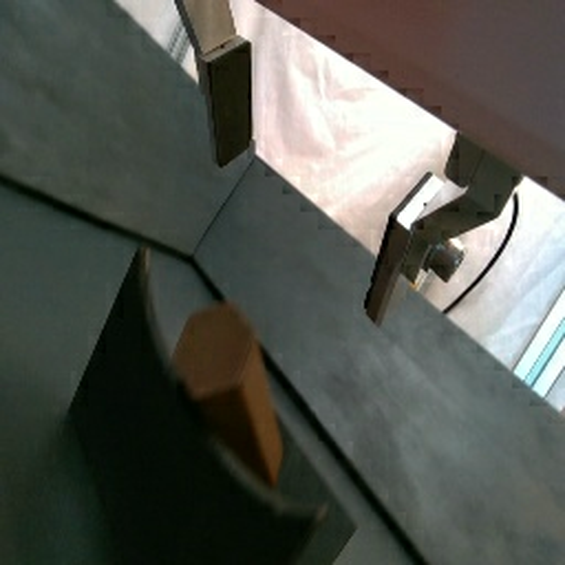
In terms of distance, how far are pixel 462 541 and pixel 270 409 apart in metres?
0.224

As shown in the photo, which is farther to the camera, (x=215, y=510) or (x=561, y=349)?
(x=561, y=349)

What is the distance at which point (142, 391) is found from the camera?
14.6 cm

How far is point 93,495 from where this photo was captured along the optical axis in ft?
0.496

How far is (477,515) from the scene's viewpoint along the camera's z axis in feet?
0.966

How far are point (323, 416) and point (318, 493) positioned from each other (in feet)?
0.476

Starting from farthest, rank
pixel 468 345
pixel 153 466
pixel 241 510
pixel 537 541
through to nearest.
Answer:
pixel 468 345, pixel 537 541, pixel 153 466, pixel 241 510

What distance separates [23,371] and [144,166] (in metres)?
0.279

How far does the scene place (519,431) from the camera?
1.108 feet

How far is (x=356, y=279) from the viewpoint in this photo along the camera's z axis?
44.7 centimetres

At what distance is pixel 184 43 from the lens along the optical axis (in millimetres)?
918

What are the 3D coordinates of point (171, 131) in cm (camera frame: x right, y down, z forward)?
(-13.8, -15.2, 45.2)

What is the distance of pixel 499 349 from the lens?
1.533ft

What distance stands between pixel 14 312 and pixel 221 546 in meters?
0.167

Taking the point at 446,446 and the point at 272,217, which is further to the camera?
the point at 272,217

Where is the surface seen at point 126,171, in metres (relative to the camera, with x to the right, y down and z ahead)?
(-0.169, -0.097, 0.391)

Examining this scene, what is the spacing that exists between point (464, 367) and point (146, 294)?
35.2cm

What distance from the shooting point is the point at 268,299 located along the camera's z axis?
0.426 meters

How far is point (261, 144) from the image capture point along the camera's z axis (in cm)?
73.7

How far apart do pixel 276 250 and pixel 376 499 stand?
0.260 metres

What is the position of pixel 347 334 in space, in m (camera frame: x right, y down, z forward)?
(0.083, 0.043, 0.398)

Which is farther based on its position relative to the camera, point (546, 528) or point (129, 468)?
point (546, 528)

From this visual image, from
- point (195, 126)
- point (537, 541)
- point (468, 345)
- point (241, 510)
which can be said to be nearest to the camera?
point (241, 510)
